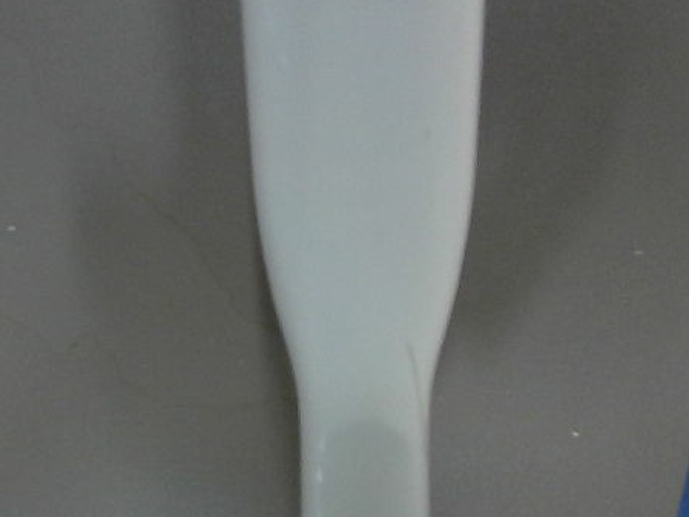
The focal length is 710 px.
<question>the depth at the spot at (x=398, y=256)?</question>
<answer>151 mm</answer>
<question>How far is the spot at (x=158, y=154) from me, looking through this camera?</question>
<answer>190 mm</answer>
<question>Where along the depth axis is the spot at (x=132, y=453), counting from the camera?</question>
<answer>211 mm</answer>
